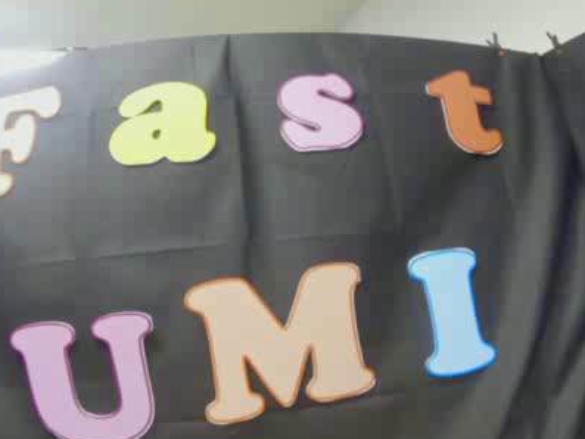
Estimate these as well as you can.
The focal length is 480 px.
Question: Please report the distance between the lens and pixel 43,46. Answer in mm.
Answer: 1370 mm

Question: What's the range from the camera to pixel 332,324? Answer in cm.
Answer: 95.9 cm

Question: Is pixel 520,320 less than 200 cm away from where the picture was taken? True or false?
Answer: True

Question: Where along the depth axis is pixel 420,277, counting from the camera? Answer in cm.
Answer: 101.6 cm

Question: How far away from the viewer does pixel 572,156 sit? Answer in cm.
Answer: 111.3 cm

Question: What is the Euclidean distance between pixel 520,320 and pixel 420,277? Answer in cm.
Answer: 26.6 cm

